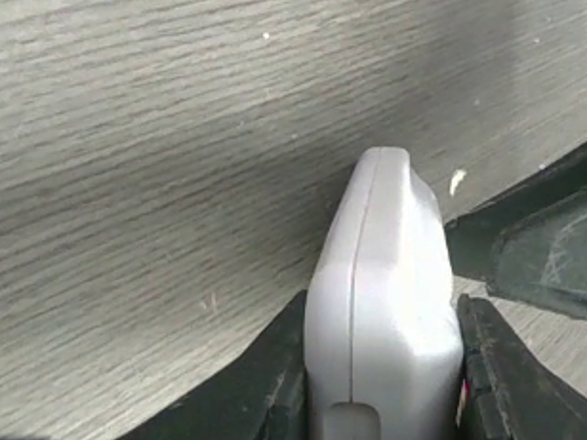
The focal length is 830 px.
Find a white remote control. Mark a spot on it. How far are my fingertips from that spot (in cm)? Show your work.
Where the fingertips would meet: pixel (382, 312), depth ≈ 14.9 cm
White remote control: pixel (380, 315), depth ≈ 10.4 cm
Forward = object depth - fingertip depth = 10.4 - 14.9 = -4.5 cm
Right of the fingertips ≈ 0.1 cm
Down from the fingertips ≈ -0.5 cm
Straight-line distance = sqrt(forward^2 + right^2 + down^2) = sqrt((-4.5)^2 + 0.1^2 + (-0.5)^2) = 4.5 cm
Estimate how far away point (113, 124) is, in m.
0.161
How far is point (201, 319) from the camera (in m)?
0.188
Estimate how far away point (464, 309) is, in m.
0.135
